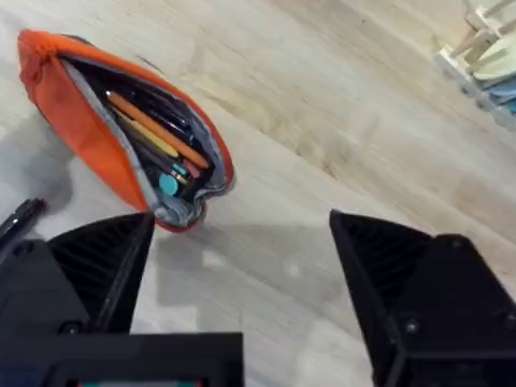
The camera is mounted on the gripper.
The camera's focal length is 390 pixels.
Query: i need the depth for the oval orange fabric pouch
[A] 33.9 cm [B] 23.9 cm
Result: A
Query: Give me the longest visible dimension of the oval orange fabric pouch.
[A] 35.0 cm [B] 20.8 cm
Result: B
